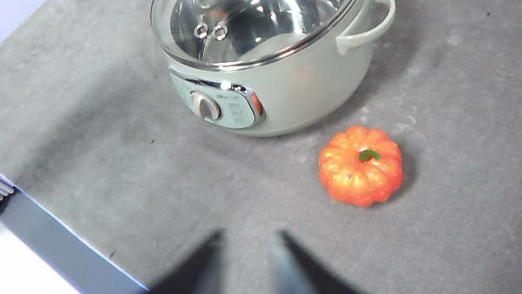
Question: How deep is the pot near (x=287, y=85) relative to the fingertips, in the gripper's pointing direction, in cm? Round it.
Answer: 28 cm forward.

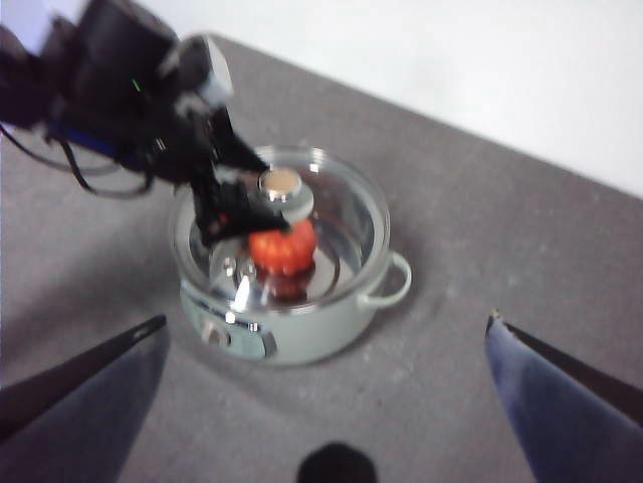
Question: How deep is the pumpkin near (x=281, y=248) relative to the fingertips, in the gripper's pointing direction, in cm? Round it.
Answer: 37 cm forward.

